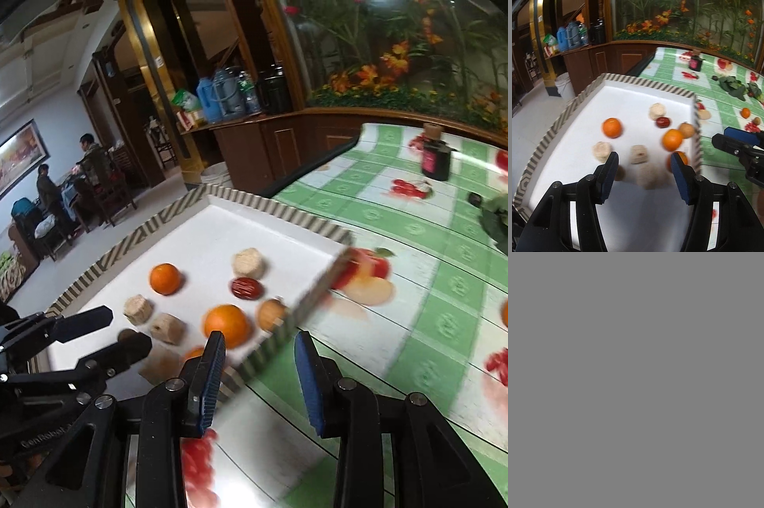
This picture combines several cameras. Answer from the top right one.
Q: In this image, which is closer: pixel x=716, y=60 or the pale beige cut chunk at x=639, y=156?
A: the pale beige cut chunk at x=639, y=156
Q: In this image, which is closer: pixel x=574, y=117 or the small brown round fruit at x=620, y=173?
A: the small brown round fruit at x=620, y=173
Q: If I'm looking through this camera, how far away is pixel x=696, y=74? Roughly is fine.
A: 39 cm
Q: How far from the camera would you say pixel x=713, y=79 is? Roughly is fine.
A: 37 cm
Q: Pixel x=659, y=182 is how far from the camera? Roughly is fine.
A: 15 cm
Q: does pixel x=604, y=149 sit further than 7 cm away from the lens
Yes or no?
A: yes
